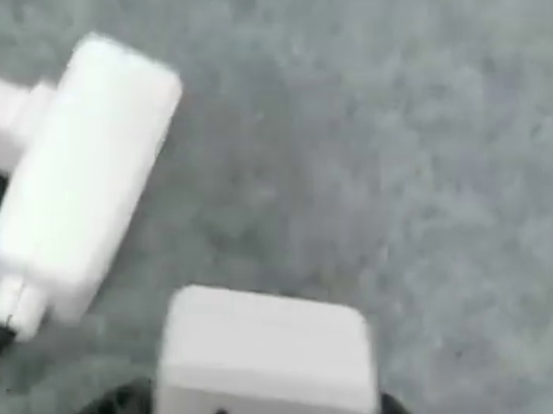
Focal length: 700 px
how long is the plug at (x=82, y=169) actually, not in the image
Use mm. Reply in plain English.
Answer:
Best guess, 60 millimetres.
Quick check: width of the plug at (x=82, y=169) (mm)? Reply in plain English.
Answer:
My estimate is 22 millimetres.
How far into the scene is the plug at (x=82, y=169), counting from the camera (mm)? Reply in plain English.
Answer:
128 millimetres or so.
